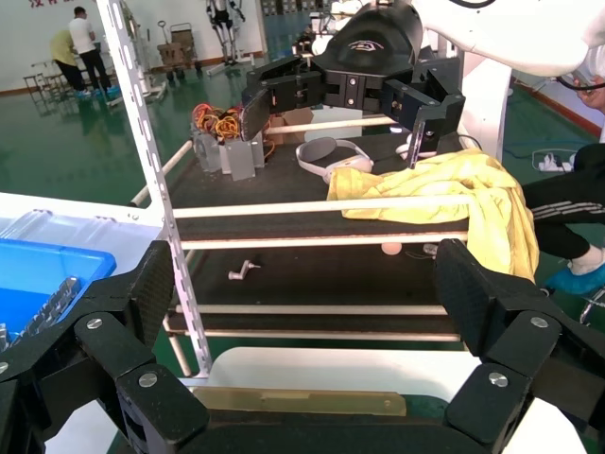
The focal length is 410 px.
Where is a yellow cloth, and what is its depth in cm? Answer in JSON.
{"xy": [61, 44], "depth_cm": 524.1}
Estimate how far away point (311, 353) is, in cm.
80.1
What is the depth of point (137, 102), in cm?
57.4
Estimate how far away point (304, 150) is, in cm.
152.5
